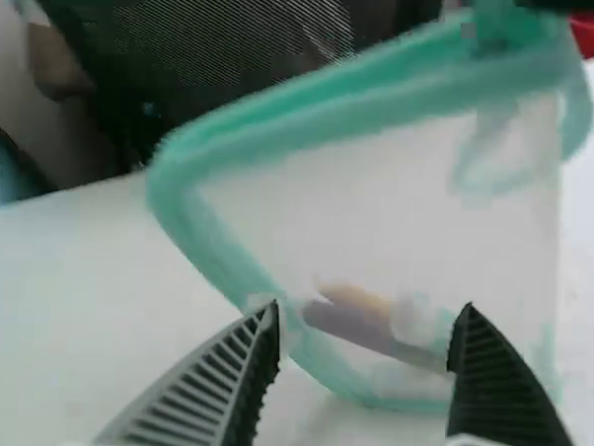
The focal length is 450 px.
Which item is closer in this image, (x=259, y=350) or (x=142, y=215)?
(x=259, y=350)

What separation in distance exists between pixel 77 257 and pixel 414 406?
27.9cm

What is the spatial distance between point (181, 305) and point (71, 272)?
102 mm

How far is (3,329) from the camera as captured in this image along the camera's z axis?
329mm

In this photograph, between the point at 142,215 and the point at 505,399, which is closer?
the point at 505,399

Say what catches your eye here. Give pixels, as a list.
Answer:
- pouch (381,207)

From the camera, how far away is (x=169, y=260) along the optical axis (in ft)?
1.159

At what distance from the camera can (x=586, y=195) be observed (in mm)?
363

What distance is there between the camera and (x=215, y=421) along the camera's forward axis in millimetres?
87

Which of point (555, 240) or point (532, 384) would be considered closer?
point (532, 384)

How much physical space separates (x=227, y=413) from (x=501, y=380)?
0.055 meters

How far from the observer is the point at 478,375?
0.094 meters

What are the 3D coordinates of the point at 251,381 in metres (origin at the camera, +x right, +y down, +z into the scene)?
(-0.010, 0.035, 0.101)

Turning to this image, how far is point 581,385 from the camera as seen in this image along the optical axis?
26.4 centimetres

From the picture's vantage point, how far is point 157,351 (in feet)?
0.992

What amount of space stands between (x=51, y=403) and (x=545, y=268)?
341 mm

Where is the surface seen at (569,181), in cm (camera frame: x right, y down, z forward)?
(22.6, -3.5, 37.5)

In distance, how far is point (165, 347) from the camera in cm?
30.4
